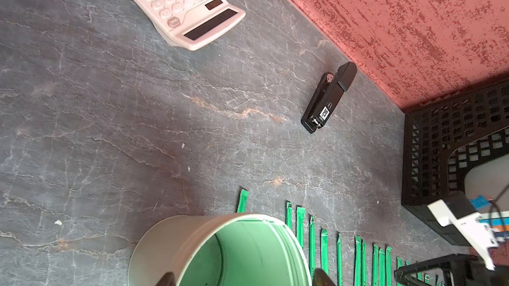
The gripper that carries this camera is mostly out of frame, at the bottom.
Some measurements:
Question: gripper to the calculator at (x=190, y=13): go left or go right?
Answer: left

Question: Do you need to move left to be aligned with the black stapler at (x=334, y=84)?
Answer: No.

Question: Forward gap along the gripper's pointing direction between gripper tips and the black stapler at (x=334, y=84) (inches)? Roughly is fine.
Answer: 14

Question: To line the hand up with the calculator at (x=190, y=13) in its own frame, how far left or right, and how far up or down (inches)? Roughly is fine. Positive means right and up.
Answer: -3, 4

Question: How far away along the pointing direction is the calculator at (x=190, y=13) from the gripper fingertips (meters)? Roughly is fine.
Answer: 0.30

